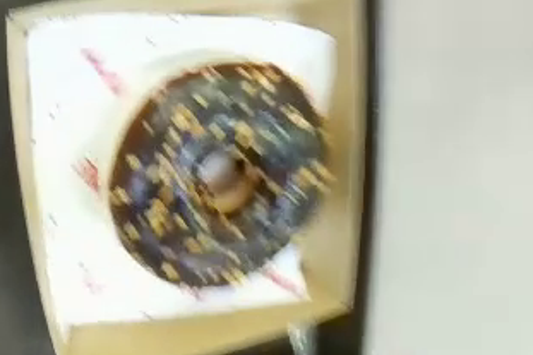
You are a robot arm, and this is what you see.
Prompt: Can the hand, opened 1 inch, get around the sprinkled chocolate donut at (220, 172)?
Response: no

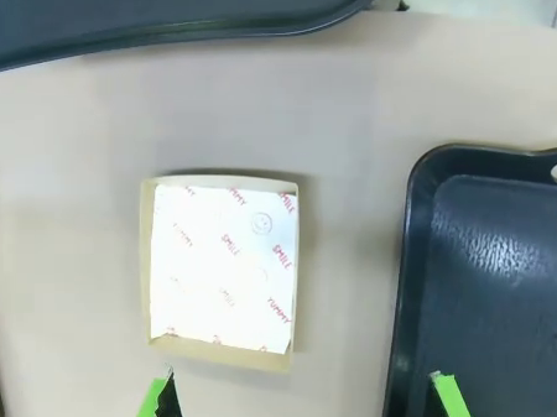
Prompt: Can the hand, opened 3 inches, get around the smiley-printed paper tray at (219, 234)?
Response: no

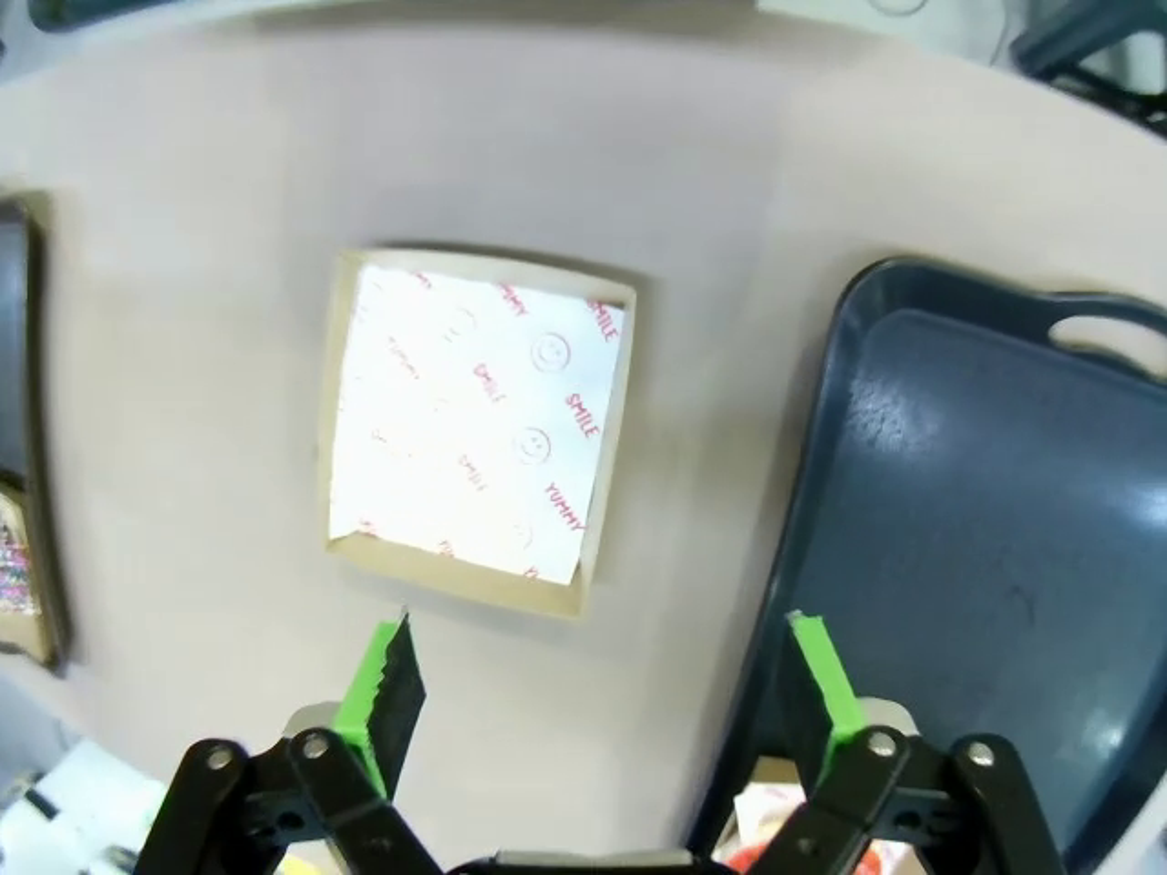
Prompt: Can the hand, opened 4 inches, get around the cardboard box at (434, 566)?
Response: no

